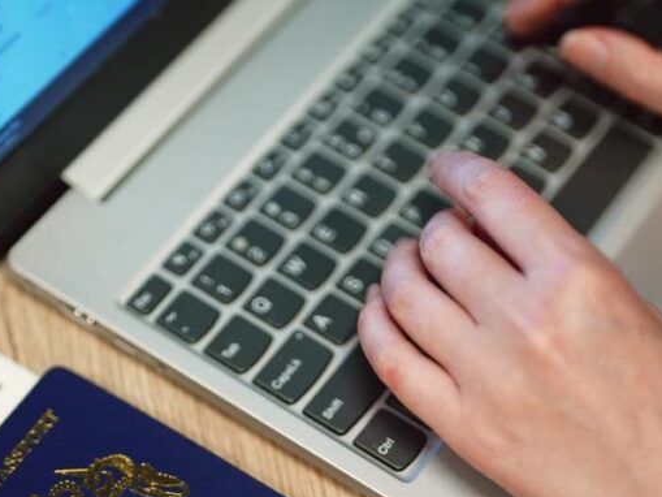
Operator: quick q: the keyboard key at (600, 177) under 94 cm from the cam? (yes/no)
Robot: yes
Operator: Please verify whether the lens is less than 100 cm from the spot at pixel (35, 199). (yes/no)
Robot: yes
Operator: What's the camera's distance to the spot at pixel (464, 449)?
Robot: approximately 60 cm
